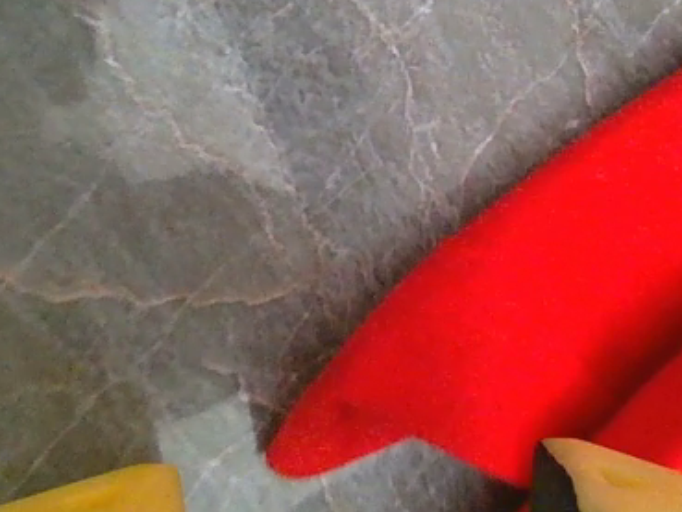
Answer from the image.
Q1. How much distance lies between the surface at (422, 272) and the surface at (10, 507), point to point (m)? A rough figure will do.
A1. 0.06 metres.

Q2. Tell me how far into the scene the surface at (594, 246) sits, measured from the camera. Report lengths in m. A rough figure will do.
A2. 0.11 metres.

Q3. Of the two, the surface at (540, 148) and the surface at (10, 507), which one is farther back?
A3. The surface at (540, 148).

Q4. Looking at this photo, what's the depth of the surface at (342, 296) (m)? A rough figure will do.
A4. 0.11 metres.

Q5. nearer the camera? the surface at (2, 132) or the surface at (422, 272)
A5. The surface at (2, 132).

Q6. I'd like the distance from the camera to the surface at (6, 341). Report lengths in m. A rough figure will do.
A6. 0.09 metres.

